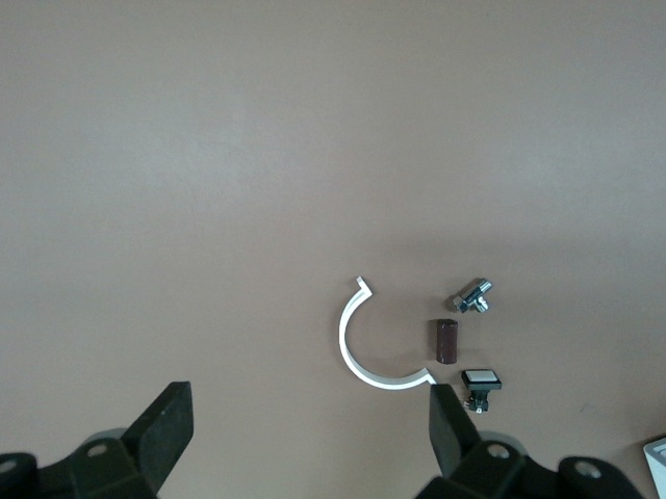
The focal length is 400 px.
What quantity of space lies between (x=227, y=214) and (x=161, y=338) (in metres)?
0.216

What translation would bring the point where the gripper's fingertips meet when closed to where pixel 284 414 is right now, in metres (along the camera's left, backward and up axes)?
(0.070, -0.463, -0.188)

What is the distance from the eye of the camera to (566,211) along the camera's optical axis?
1.910 feet

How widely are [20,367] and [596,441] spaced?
2.984 feet

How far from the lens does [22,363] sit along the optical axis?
0.615m

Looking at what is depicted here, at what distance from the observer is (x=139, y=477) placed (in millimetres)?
88

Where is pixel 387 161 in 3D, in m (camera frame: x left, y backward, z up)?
(-0.073, -0.572, 0.131)

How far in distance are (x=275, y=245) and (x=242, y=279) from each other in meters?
0.070

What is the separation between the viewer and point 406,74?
55.4cm

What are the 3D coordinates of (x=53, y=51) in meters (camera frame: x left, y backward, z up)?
(0.388, -0.549, 0.278)

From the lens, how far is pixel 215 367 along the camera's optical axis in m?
0.616

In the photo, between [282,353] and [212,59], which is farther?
[282,353]

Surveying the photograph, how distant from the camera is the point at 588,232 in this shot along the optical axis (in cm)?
58.7

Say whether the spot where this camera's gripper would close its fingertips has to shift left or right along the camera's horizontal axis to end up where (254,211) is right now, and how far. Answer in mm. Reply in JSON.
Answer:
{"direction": "left", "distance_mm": 108}

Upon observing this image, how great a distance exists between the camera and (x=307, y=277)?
59.6cm

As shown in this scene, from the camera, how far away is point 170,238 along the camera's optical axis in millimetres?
587

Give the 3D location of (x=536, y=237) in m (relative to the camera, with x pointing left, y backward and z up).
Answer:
(-0.293, -0.588, 0.024)

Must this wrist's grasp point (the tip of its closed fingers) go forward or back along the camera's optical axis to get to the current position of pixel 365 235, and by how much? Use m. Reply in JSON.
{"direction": "forward", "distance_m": 0.423}

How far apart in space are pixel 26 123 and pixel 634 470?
106.0 cm

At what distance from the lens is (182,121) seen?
22.16 inches

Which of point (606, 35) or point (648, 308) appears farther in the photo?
point (648, 308)

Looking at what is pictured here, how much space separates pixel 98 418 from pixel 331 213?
48.7 centimetres

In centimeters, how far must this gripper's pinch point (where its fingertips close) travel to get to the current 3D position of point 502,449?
8.2

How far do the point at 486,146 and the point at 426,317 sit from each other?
0.263 meters
